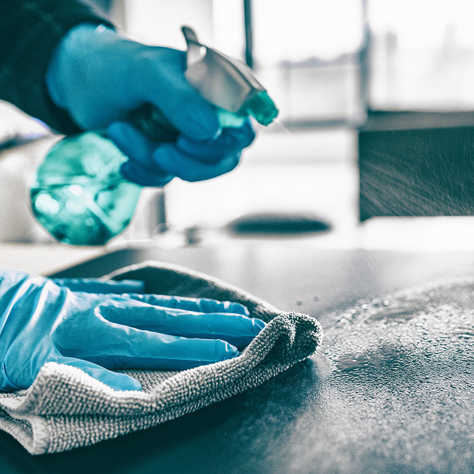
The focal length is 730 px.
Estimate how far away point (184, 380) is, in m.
0.421
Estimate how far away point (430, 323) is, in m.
0.541
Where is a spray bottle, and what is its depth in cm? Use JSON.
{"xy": [96, 163], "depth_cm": 58.3}
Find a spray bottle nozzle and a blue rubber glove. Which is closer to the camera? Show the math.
Spray bottle nozzle: at (226, 82), depth ≈ 50.5 cm
Blue rubber glove: at (135, 82), depth ≈ 58.3 cm
Compare the depths: 50.5 < 58.3
Closer to the camera: spray bottle nozzle
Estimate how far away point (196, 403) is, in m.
0.432
